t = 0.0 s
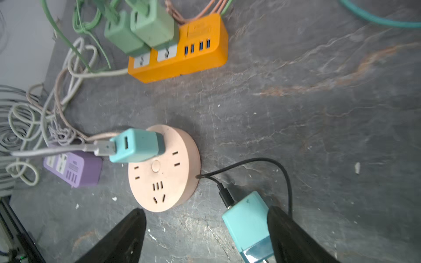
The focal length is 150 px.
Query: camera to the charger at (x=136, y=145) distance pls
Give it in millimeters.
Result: 145 millimeters
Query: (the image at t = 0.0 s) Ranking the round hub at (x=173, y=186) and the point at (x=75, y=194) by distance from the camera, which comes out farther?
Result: The point at (x=75, y=194)
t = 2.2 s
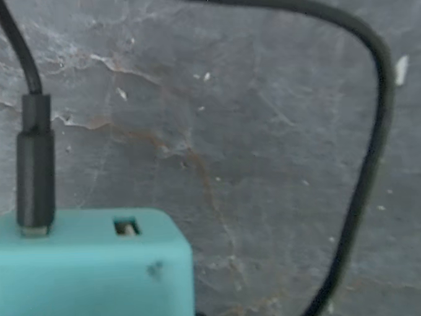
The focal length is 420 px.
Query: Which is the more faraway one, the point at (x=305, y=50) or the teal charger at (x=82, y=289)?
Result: The point at (x=305, y=50)
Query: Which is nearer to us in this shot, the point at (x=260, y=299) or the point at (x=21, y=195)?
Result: The point at (x=21, y=195)
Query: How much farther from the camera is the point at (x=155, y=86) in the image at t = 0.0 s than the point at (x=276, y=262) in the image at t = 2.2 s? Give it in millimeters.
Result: 98 millimeters
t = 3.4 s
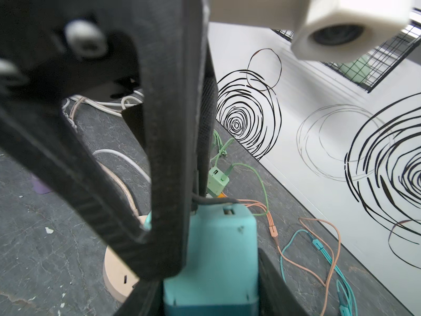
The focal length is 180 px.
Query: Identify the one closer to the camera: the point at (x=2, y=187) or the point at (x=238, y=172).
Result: The point at (x=2, y=187)
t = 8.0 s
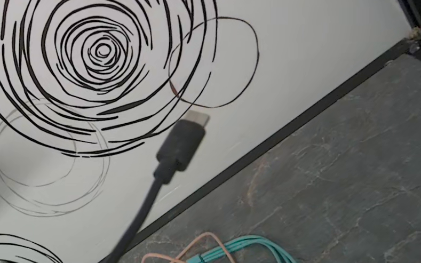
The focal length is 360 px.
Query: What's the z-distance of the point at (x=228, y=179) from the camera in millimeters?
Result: 565 millimeters
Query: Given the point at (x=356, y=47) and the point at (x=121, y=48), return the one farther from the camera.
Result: The point at (x=356, y=47)
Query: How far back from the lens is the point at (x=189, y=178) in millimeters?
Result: 577 millimeters
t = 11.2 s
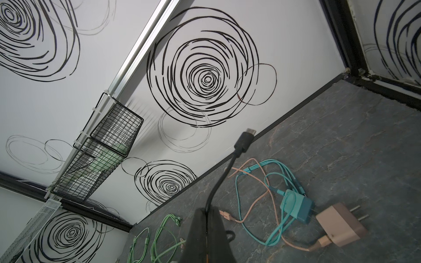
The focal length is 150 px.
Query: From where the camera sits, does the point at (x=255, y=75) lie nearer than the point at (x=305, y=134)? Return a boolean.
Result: False
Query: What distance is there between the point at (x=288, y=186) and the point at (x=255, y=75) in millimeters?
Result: 286 millimeters
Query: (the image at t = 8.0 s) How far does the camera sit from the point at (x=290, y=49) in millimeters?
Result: 517 millimeters
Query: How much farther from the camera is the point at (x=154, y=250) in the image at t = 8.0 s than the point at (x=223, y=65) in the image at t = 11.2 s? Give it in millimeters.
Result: 114 millimeters
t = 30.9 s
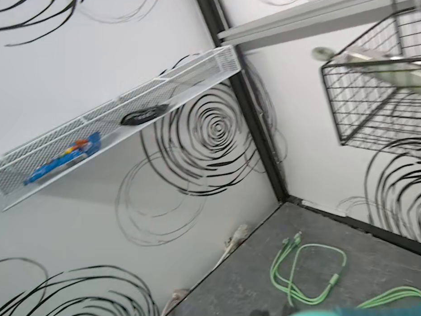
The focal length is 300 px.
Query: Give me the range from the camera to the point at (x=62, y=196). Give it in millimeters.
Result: 619 millimeters
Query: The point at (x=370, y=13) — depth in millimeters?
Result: 378 millimeters
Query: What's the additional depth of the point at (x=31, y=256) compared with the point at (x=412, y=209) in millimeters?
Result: 110 millimeters
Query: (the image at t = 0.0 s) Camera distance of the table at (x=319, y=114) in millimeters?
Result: 143 millimeters
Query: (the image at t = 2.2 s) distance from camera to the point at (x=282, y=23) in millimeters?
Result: 144 millimeters
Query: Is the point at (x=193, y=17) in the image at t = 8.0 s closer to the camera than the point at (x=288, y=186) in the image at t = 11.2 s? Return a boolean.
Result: False
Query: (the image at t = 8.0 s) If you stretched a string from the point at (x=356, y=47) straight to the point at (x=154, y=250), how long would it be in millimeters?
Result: 366 millimeters
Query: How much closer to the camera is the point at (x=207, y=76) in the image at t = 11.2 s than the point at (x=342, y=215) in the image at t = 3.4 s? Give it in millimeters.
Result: 70 millimeters
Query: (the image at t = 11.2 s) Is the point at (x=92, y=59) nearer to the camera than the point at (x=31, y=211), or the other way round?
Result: The point at (x=92, y=59)
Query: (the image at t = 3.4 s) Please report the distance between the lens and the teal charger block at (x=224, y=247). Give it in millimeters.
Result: 73 millimeters
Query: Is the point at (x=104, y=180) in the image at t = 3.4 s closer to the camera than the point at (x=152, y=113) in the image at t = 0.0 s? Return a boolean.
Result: True
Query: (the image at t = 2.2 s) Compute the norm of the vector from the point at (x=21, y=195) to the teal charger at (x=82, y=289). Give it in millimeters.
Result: 19 millimeters
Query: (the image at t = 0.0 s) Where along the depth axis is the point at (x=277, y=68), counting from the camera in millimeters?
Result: 166 millimeters
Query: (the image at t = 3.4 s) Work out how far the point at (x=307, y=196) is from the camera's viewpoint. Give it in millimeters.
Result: 554 millimeters
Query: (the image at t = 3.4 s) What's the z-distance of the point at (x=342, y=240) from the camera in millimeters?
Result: 514 millimeters
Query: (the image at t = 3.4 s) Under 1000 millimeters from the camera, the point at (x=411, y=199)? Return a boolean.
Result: True
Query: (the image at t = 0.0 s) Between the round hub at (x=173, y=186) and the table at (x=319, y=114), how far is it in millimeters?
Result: 168 millimeters
